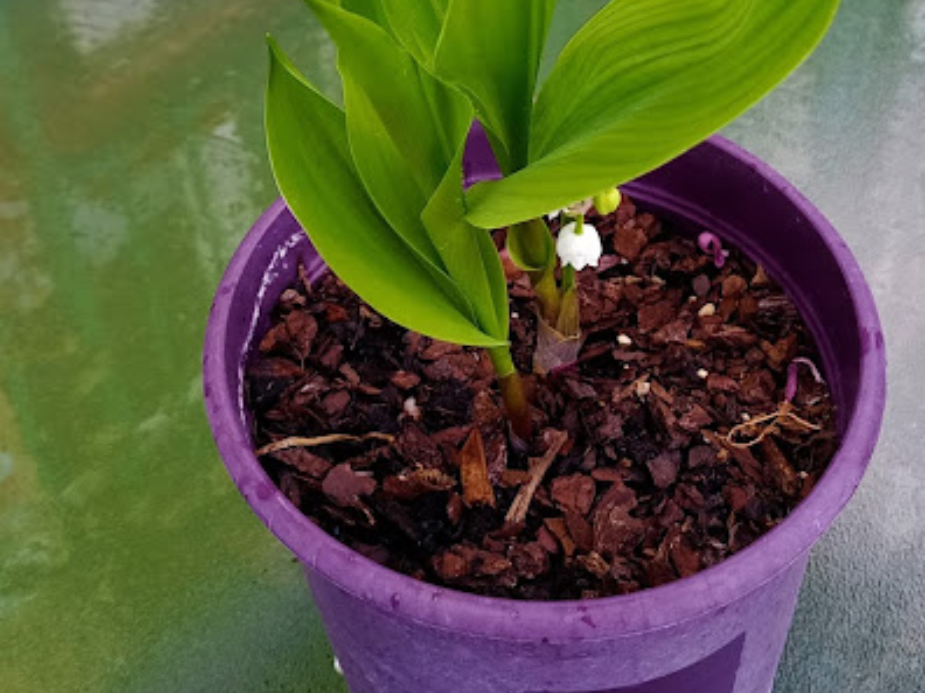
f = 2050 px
[INFO] Euclidean distance the plant stem @ [538, 264] to the pot rim @ [554, 612]: 92 mm
[INFO] far object the pot rim vs the surface at [673, 358]: the surface at [673, 358]
[INFO] camera depth of the surface at [748, 36]: 399 mm
[INFO] the plant stem @ [538, 264] depth: 512 mm
